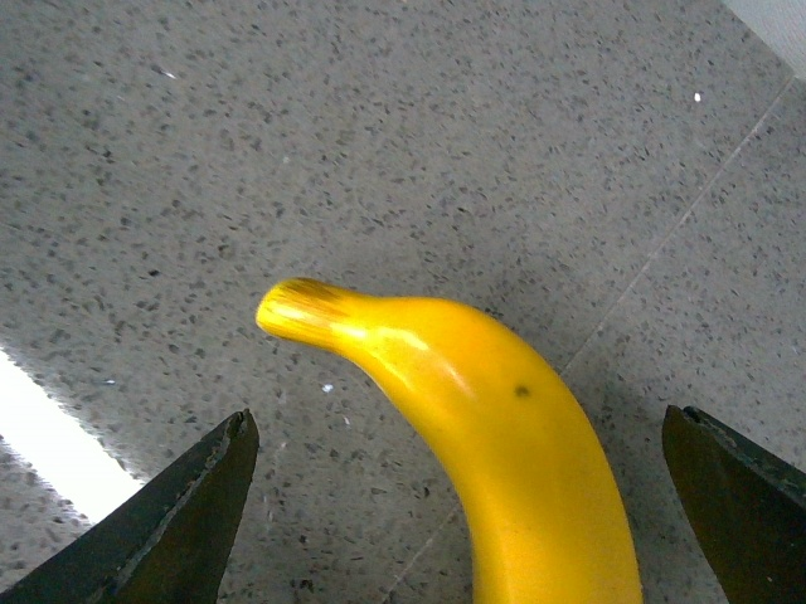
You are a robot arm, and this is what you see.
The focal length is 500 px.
1. Do we move right or left to line up with the banana at x=510, y=434?
Right
2. How far forward until the jaws are level with the banana at x=510, y=434?
0.8 centimetres
3. Tell me whether the hand should shift up or down, as the wrist camera sees it, to point at the banana at x=510, y=434.
Down
